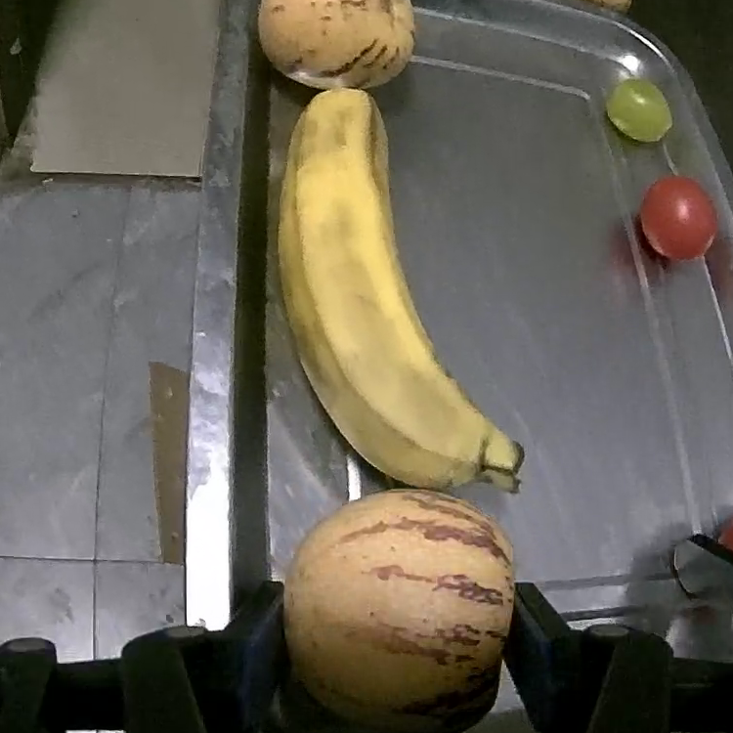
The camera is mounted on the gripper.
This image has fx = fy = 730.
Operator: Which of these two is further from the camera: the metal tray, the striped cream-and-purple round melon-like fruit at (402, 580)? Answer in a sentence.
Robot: Of the metal tray and the striped cream-and-purple round melon-like fruit at (402, 580), the one sitting further away is the metal tray.
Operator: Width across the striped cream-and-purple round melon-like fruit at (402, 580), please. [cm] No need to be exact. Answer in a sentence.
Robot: Measured across, the striped cream-and-purple round melon-like fruit at (402, 580) comes to 4 cm.
